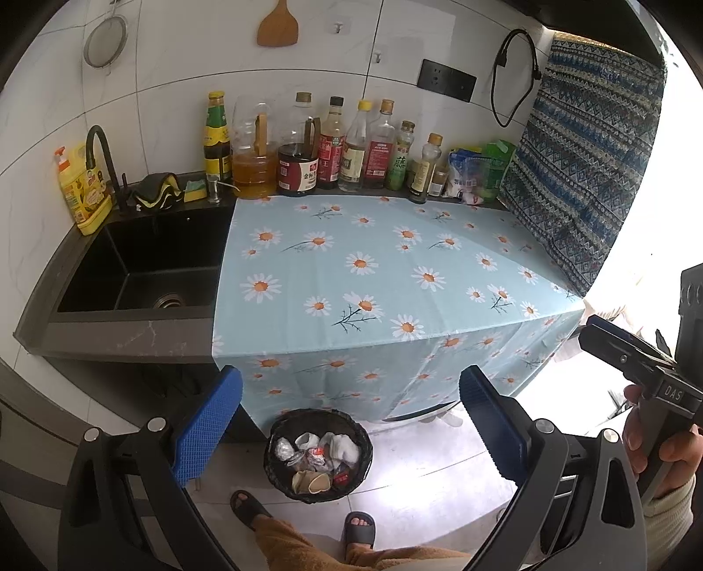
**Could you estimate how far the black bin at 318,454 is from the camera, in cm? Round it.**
58 centimeters

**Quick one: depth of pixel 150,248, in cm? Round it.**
59 centimeters

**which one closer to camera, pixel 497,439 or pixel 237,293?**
Pixel 497,439

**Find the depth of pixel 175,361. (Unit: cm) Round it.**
33 centimeters

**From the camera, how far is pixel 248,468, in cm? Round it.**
89 centimeters

